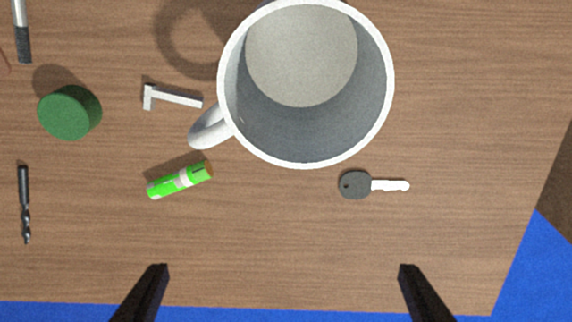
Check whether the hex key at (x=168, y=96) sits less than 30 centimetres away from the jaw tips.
yes

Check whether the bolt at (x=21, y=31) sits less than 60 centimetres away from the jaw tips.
yes

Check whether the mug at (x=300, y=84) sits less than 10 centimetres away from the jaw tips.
no

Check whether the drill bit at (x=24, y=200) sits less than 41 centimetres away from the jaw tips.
yes

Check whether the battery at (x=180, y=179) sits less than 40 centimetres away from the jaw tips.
yes

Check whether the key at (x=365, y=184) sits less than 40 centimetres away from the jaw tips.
yes

